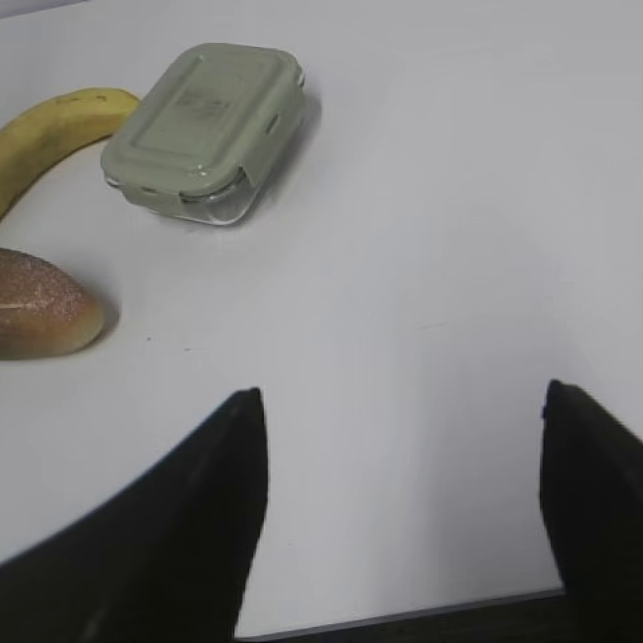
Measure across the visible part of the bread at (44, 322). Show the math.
Real size ≈ 5.8 cm
Endpoints: (44, 260), (44, 358)
Size in the image = 358 - 260 = 98 px
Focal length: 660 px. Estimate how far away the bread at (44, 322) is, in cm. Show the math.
Depth = focal length * real size / size in the image = 660 * 5.8 / 98 = 39.1 cm
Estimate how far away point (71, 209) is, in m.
0.49
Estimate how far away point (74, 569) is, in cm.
6.8
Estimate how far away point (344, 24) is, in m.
0.58
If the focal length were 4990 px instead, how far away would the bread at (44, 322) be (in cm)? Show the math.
Depth = focal length * real size / size in the image = 4990 * 5.8 / 98 = 295.3 cm
